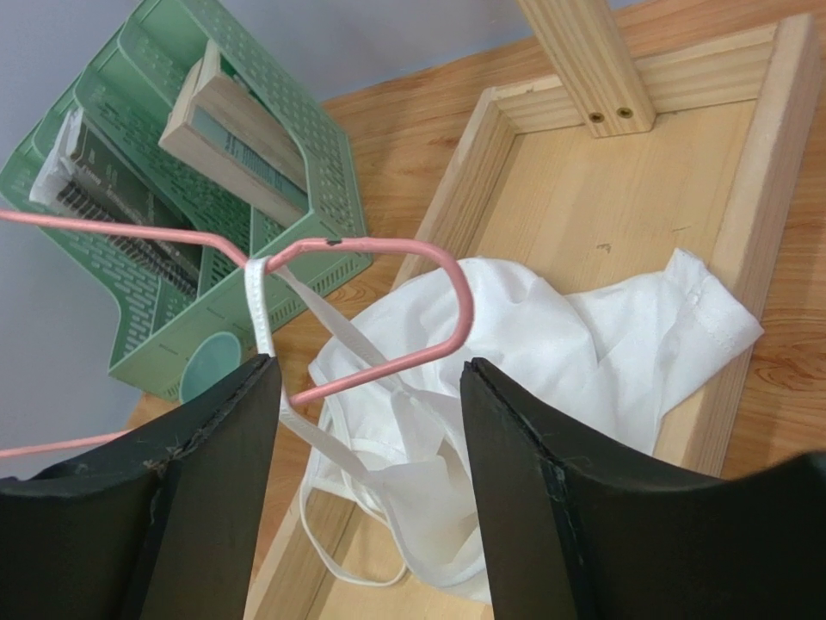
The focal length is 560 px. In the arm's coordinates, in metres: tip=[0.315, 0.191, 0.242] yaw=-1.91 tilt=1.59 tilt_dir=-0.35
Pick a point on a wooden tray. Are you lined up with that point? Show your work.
Wooden tray: pixel (576, 203)
Where the gripper would land if lowered vertically: (638, 567)
Gap right in the image: about 0.034 m (measured parallel to the ground, though from here the point appears left of the landing spot)
Gap up in the image: about 0.255 m
Image right, in the arm's axes = (cos(yaw), sin(yaw)) = (cos(-1.91), sin(-1.91)) = (-0.333, -0.943)
Image up, in the arm's axes = (-sin(yaw), cos(yaw)) = (0.943, -0.333)
Move = gap right * image right + gap up * image up = 0.034 * (-0.333, -0.943) + 0.255 * (0.943, -0.333) = (0.229, -0.117) m
New position = tip + move = (0.315, 0.191) + (0.229, -0.117) = (0.544, 0.074) m
Distance to move = sqrt(0.229^2 + (-0.117)^2) = 0.257 m
Lined up (within 0.02 m)? 0.257 >= 0.02, so no
